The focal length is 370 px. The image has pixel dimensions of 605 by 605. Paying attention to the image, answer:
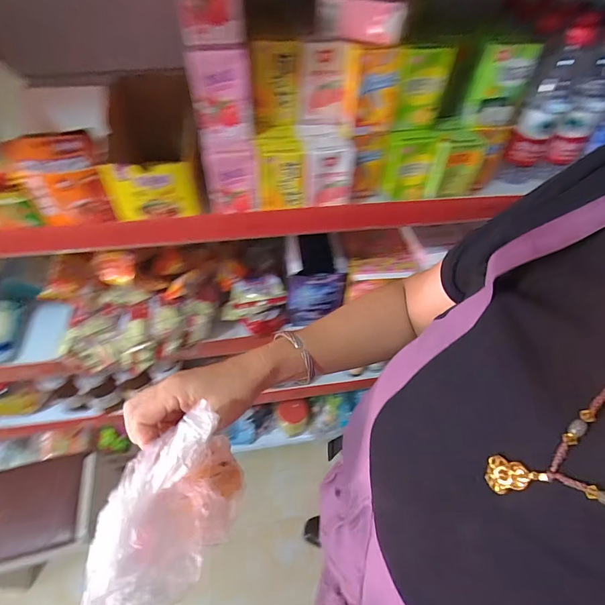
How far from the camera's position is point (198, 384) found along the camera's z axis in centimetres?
33.1

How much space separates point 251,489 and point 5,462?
72.4 cm

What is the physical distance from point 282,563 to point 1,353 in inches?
36.03

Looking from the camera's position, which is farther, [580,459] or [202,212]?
[202,212]

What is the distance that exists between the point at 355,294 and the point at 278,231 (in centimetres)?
25.8

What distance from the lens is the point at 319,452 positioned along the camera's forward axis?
1.298m

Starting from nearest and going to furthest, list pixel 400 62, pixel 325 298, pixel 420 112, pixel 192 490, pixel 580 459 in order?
pixel 580 459, pixel 192 490, pixel 400 62, pixel 420 112, pixel 325 298

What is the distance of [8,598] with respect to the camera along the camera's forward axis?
1.000 meters

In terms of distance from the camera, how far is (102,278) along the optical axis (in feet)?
2.202

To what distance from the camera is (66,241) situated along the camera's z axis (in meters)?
0.529

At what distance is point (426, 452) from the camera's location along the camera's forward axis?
23.9cm

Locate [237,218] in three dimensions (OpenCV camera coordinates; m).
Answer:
(-0.096, -0.125, 0.552)

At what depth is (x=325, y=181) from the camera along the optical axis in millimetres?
541

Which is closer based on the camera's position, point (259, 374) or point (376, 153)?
point (259, 374)

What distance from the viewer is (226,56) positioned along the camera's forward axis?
44.7 centimetres

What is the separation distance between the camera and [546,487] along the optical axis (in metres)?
0.168

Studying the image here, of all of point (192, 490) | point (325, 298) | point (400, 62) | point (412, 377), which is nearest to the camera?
point (412, 377)

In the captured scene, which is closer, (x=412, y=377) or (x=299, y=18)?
(x=412, y=377)

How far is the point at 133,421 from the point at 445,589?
256 millimetres

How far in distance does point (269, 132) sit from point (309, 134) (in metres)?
0.059

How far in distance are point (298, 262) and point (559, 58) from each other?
51.5cm

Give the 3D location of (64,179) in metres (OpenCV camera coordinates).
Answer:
(-0.304, -0.157, 0.476)

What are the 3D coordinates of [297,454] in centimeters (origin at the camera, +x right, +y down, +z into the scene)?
(-1.7, 52.5, 129.0)
